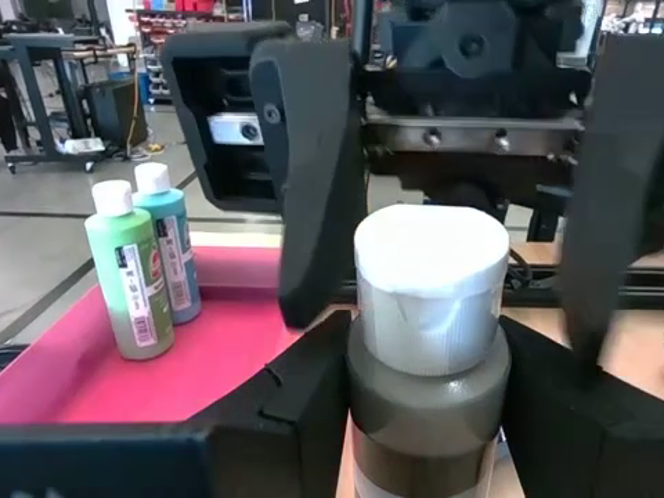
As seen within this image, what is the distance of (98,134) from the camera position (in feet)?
12.909

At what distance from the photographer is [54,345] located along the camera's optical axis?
1.233 ft

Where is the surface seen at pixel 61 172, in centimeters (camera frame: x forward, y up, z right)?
(364.8, 58.8, -205.7)

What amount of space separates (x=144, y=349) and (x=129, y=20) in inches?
212.49

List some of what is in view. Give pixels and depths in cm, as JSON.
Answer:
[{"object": "paint bottle", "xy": [429, 318], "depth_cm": 7.0}, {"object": "cap", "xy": [432, 284], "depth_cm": 6.6}]

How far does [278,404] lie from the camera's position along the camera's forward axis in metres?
0.064

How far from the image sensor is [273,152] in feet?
0.447

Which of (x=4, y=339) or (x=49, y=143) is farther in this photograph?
(x=49, y=143)

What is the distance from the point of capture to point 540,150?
126 millimetres

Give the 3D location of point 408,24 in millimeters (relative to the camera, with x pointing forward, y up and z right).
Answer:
(131, 67, 23)

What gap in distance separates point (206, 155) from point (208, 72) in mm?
26

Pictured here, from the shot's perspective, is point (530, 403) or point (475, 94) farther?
point (475, 94)

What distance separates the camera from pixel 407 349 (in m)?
0.074

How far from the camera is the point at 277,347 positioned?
44.9 centimetres

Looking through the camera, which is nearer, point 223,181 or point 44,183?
point 223,181

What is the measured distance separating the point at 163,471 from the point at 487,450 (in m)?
0.069

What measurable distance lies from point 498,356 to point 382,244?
0.032 meters

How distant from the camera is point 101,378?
0.413 meters
